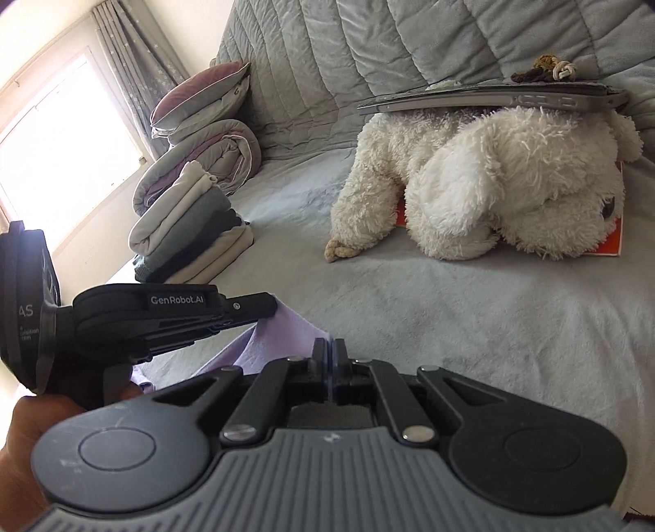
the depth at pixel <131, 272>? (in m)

Around 1.045 metres.

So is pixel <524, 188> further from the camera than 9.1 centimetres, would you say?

yep

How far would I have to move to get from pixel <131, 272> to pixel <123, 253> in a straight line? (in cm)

152.4 centimetres or so.

